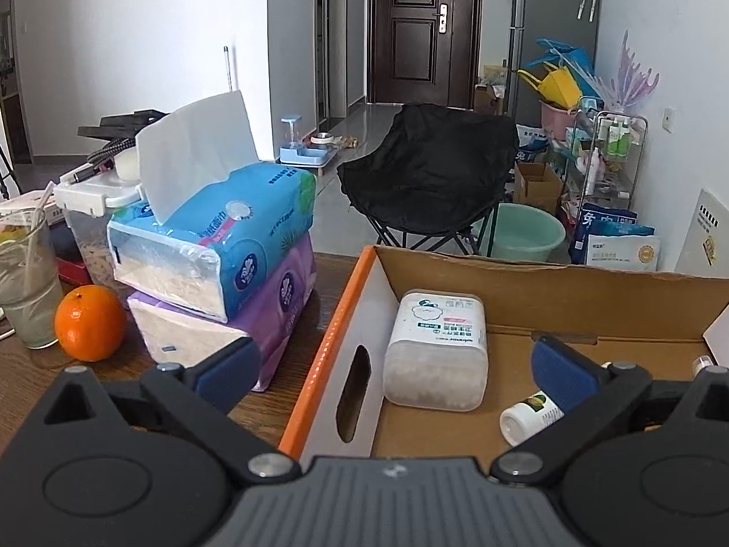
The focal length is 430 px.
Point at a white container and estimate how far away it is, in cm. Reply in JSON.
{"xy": [435, 360], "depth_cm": 26.0}
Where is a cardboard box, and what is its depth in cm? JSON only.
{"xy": [651, 319], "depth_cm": 30.9}
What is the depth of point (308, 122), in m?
3.172
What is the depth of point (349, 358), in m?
0.238
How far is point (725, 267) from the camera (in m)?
0.944
